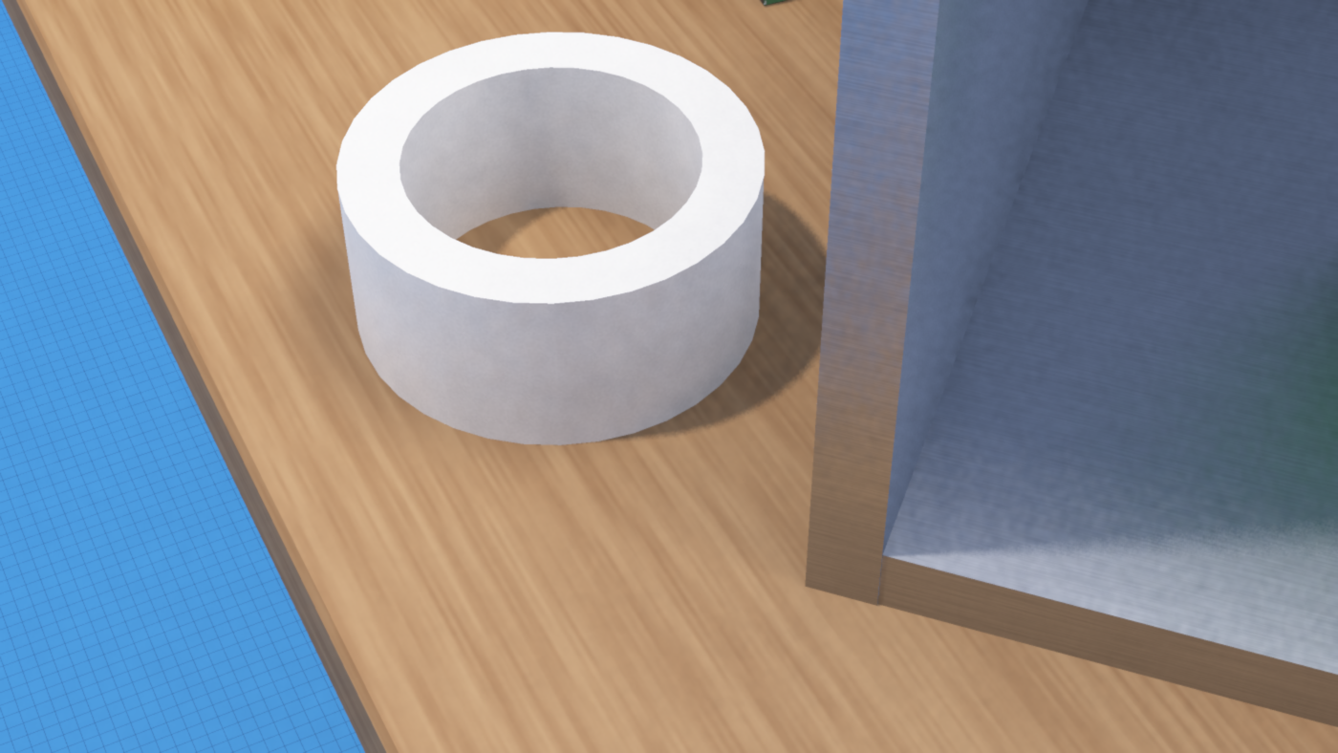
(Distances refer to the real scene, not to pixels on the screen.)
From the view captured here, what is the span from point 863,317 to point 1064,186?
0.160 meters

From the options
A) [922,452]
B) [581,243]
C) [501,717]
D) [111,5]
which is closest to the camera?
[501,717]

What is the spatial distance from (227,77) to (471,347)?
17.3 centimetres

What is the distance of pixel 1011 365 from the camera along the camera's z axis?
1.721ft

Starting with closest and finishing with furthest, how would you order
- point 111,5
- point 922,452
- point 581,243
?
1. point 922,452
2. point 581,243
3. point 111,5

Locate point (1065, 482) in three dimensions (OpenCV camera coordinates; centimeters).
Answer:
(9.2, 2.5, 49.7)

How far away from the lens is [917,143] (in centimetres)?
39.8

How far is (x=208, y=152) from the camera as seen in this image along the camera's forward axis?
2.009ft

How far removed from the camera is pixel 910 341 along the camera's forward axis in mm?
442

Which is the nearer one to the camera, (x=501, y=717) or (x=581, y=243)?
(x=501, y=717)

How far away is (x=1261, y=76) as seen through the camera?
1.993 feet

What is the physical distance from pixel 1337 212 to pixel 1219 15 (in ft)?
0.297

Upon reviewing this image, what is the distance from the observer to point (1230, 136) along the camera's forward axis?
1.930ft

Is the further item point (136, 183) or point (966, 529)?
point (136, 183)

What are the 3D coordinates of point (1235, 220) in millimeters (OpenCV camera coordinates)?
(149, -41, 563)

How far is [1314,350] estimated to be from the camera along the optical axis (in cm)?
52.8

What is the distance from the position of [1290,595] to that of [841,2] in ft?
0.874

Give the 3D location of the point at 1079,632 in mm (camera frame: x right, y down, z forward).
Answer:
(92, 57, 476)

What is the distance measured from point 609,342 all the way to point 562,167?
92 millimetres

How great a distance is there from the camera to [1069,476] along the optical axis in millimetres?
498

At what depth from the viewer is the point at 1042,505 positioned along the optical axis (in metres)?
0.492

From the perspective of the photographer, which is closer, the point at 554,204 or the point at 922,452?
the point at 922,452

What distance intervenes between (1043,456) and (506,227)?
16.9cm
